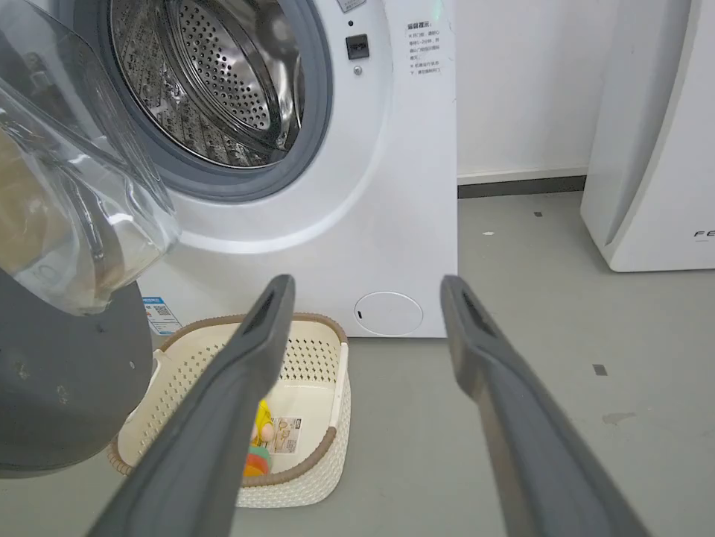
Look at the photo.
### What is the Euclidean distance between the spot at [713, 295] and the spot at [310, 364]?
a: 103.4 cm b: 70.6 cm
b

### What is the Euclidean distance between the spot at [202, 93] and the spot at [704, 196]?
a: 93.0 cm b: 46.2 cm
a

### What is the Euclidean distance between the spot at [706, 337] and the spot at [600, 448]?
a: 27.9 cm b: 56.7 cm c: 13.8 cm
a

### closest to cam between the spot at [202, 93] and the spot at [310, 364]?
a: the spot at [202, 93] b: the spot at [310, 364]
b

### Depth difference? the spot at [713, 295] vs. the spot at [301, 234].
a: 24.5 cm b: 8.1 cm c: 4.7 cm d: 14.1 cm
b

